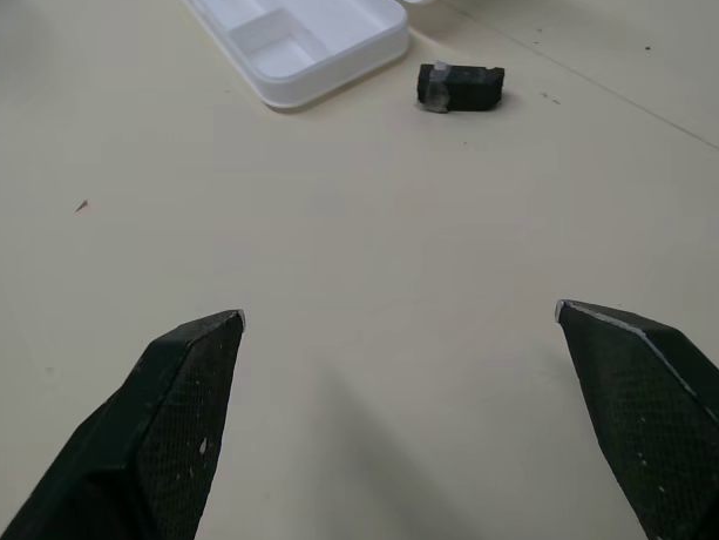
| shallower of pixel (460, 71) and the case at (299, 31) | pixel (460, 71) |
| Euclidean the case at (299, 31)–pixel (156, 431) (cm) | 26.0 |
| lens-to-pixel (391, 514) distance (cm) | 12.7 |
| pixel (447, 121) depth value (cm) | 22.7 |
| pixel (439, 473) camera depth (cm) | 13.1 |
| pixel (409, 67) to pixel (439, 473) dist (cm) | 20.5 |
